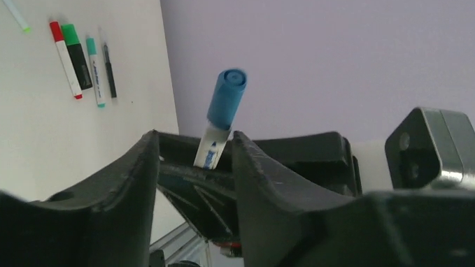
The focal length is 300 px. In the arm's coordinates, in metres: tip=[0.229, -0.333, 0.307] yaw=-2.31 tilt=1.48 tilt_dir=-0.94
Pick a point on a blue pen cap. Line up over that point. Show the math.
Blue pen cap: at (231, 84)
Spot straight below the gripper: (195, 138)
Gap right in the image ≈ -0.027 m (measured in the arm's xy plane; from this camera angle, the point appears right of the landing spot)
Gap up in the image ≈ 0.009 m
Image right, in the arm's axes = (cos(yaw), sin(yaw)) = (cos(-2.31), sin(-2.31)) = (-0.674, -0.739)
Image up, in the arm's axes = (-sin(yaw), cos(yaw)) = (0.739, -0.674)
Move = gap right · image right + gap up · image up = -0.027 · (-0.674, -0.739) + 0.009 · (0.739, -0.674) = (0.025, 0.014) m
Target = tip + move = (0.229, -0.333) + (0.025, 0.014) = (0.254, -0.319) m
Distance to move = √(0.025² + 0.014²) = 0.029 m
Lined up before the move (within 0.02 m)? 0.029 ≥ 0.02, so no
